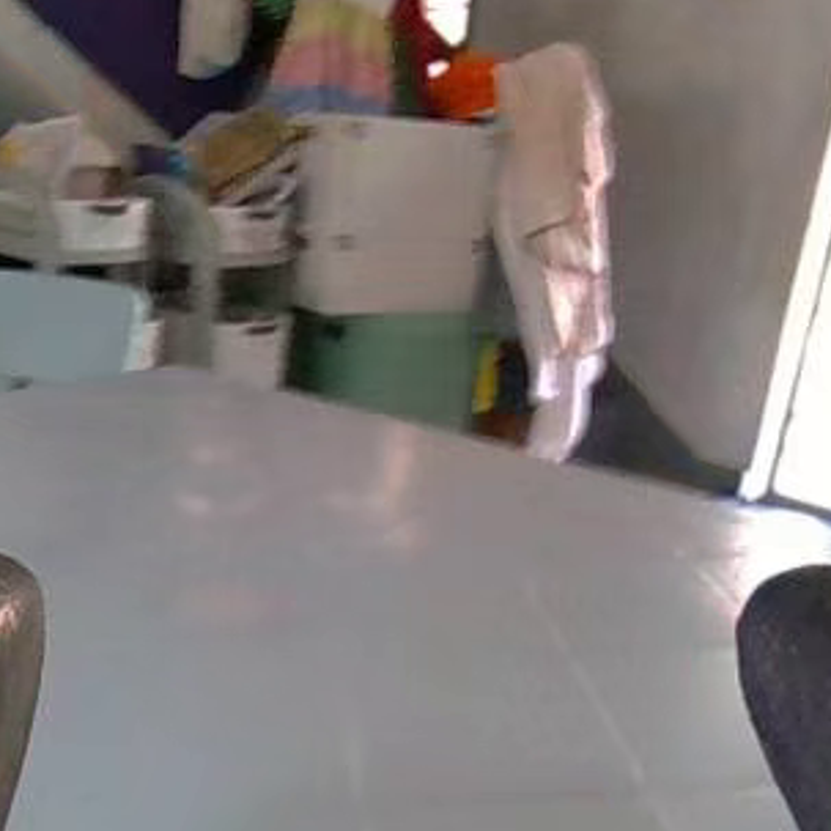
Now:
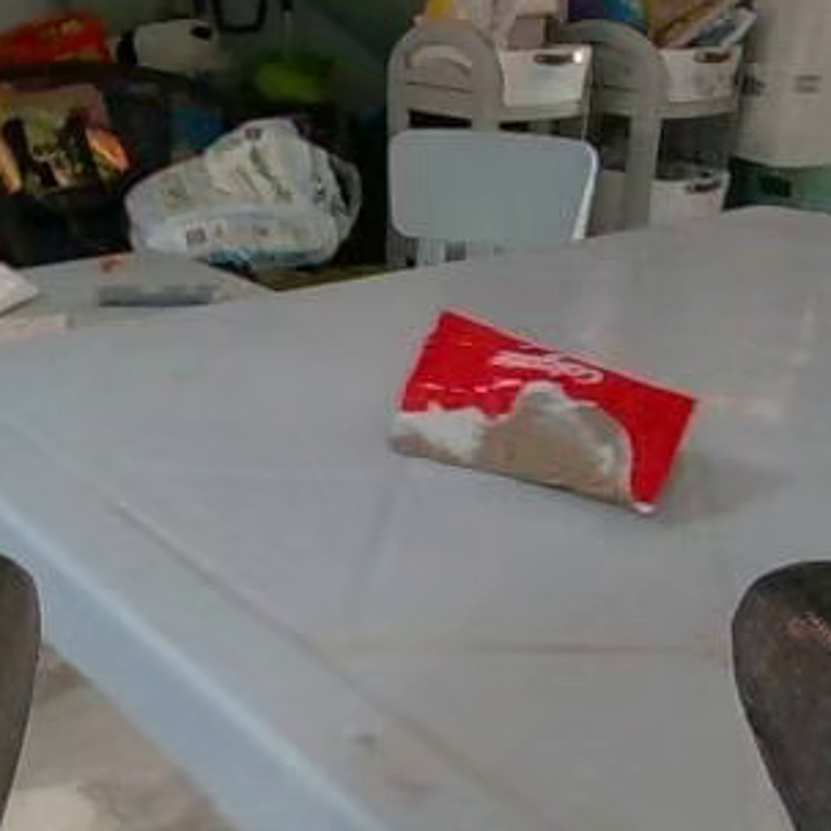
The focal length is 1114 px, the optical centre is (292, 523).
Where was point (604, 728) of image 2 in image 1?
out of view
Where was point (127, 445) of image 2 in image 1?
out of view
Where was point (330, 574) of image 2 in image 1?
out of view
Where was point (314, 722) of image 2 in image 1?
out of view
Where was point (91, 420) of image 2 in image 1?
out of view
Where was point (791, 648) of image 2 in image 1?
on the gripper
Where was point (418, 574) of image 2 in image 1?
out of view
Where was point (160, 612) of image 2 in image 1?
out of view
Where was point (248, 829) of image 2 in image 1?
out of view
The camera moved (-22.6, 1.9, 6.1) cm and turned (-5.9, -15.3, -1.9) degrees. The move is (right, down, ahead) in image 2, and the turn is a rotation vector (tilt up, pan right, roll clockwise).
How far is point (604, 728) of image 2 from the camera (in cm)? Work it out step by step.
Same point in image 1: out of view, so can't triangulate
Estimated depth: about 27.8 cm
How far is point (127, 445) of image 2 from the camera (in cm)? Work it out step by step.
Same point in image 1: out of view, so can't triangulate
Estimated depth: about 43.9 cm
